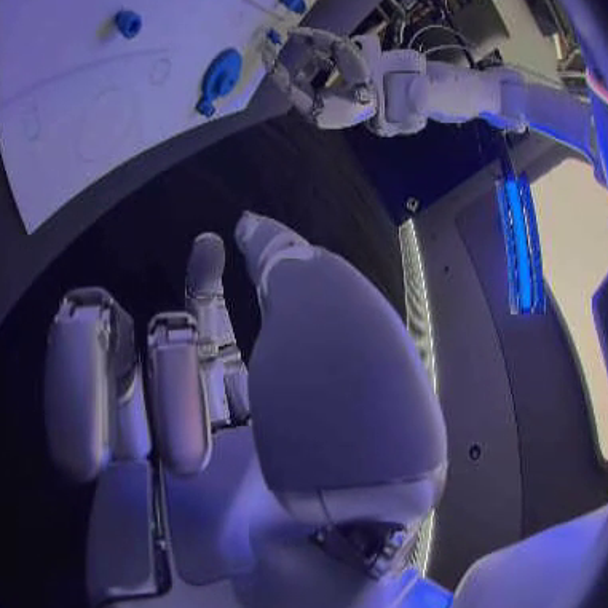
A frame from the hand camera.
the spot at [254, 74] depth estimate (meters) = 0.26
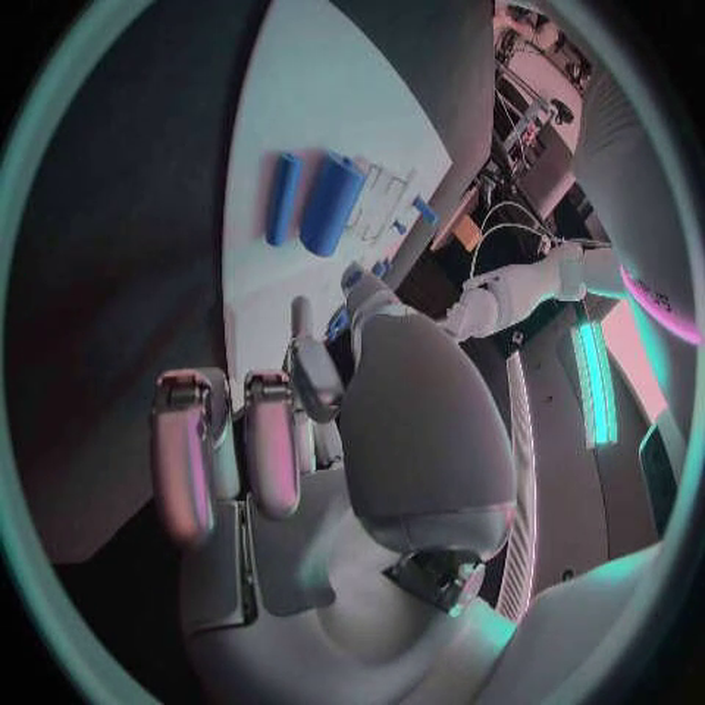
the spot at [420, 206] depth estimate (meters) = 0.25
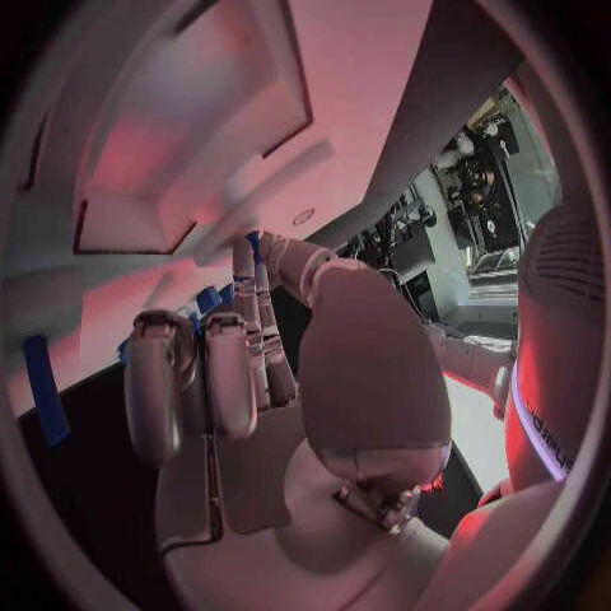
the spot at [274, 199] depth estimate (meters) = 0.10
